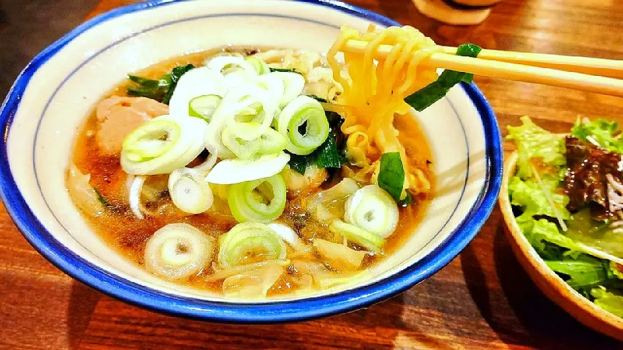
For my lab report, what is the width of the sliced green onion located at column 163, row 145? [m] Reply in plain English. 0.024 metres
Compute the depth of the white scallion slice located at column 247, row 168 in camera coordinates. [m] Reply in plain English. The depth is 0.251 metres.
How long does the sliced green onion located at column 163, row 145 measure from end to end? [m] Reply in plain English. It measures roughly 0.039 metres.
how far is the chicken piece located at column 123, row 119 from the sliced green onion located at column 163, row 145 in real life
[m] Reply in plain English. They're about 0.042 metres apart.
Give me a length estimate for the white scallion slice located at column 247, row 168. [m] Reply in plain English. It's 0.036 metres long.
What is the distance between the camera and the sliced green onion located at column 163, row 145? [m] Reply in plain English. It's roughly 0.259 metres from the lens.
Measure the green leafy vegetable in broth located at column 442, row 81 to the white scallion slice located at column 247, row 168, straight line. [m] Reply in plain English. About 0.088 metres, straight-line.
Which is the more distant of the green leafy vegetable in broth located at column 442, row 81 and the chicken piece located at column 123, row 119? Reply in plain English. The chicken piece.
